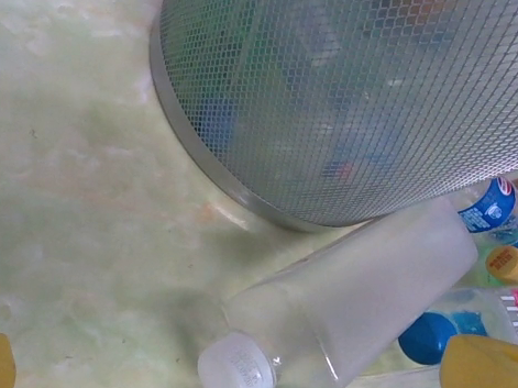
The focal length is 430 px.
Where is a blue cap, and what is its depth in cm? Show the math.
Position in the image: (422, 343)
Opposite edges: (410, 358), (448, 320)
Apparent size = √((448 − 410)² + (358 − 320)²) = 54 px
Real size ≈ 3.3 cm
Depth = focal length × real size ÷ apparent size = 430 × 3.3 ÷ 54 = 26.3 cm
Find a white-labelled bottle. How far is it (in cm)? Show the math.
Position in the image: (307, 328)
Opposite edges: (307, 257), (367, 366)
Apparent size = √((367 − 307)² + (366 − 257)²) = 124 px
Real size ≈ 5.7 cm
Depth = focal length × real size ÷ apparent size = 430 × 5.7 ÷ 124 = 19.8 cm
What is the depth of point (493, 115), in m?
0.17
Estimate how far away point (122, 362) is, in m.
0.19
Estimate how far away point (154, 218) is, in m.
0.23
